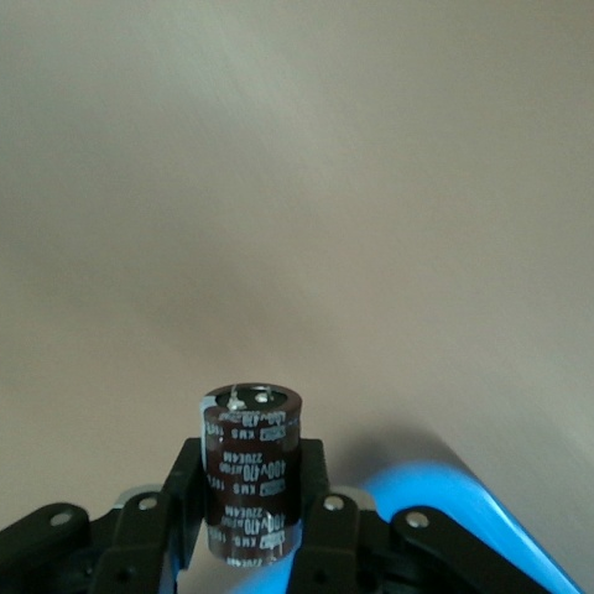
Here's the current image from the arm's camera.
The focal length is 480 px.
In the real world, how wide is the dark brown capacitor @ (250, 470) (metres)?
approximately 0.027 m
